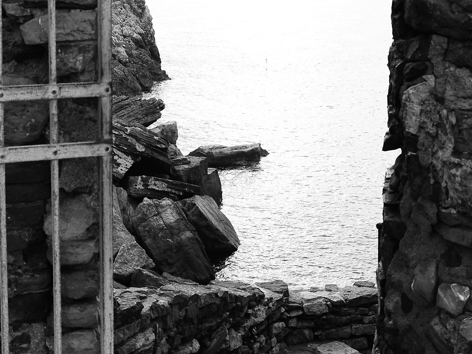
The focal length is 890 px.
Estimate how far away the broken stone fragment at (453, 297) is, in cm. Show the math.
Edge pixels: (436, 297), (469, 297)
Actual size ≈ 9.8 cm
Size in pixels = 469 - 436 = 33 px
Distance from the camera = focal length · actual size / size in pixels = 890 · 9.8 / 33 = 264.3 cm
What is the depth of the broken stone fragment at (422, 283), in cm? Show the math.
Edge pixels: (432, 258), (424, 300)
Actual size ≈ 12.8 cm
Size in pixels = √((432 - 424)² + (300 - 258)²) = 43 px
Distance from the camera = focal length · actual size / size in pixels = 890 · 12.8 / 43 = 264.9 cm
